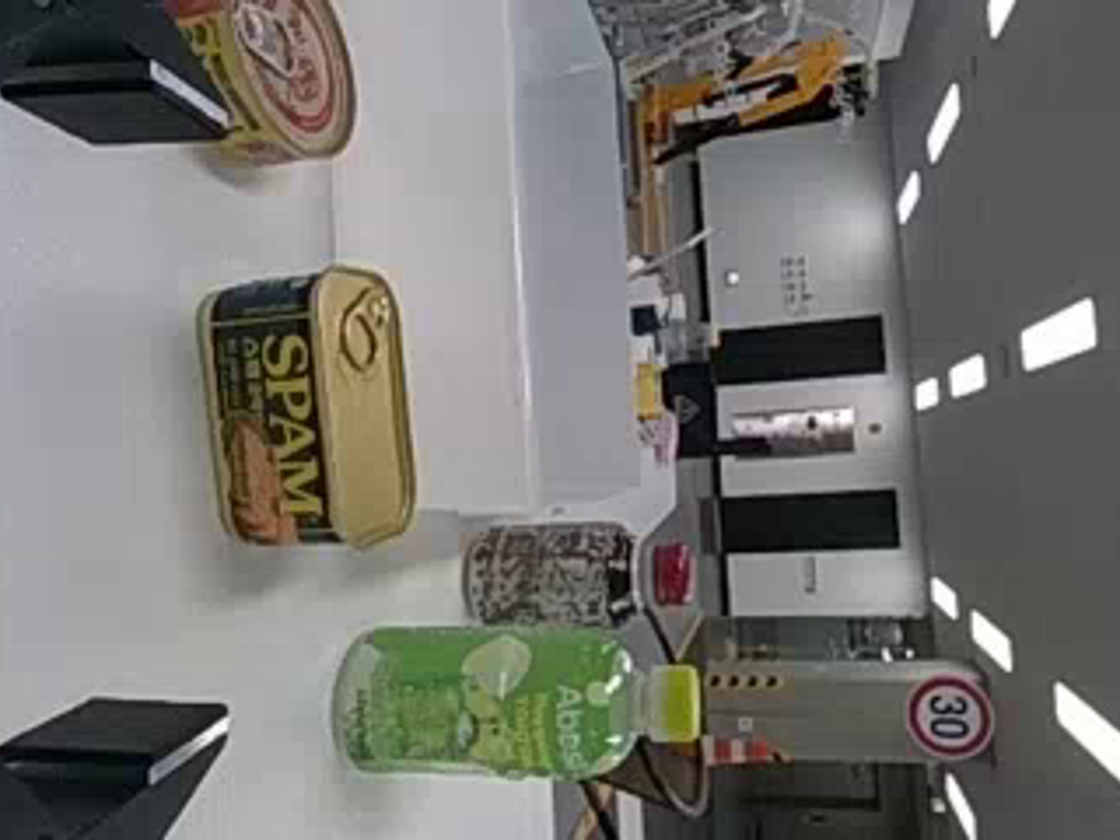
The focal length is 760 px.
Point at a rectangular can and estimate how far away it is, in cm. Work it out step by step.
Location: (299, 337)
Opposite edges: (295, 279), (321, 540)
Size in the image = sqrt((321 - 295)^2 + (540 - 279)^2) = 262 px
Actual size ≈ 9.2 cm
Distance from the camera = focal length * actual size / size in the image = 760 * 9.2 / 262 = 26.7 cm
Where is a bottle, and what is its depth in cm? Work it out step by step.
Location: (484, 701)
Opposite edges: (334, 703), (698, 703)
Size in the image = 698 - 334 = 364 px
Actual size ≈ 15.8 cm
Distance from the camera = focal length * actual size / size in the image = 760 * 15.8 / 364 = 33.0 cm
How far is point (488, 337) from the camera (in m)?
0.337
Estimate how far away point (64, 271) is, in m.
0.220
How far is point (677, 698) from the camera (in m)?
0.317
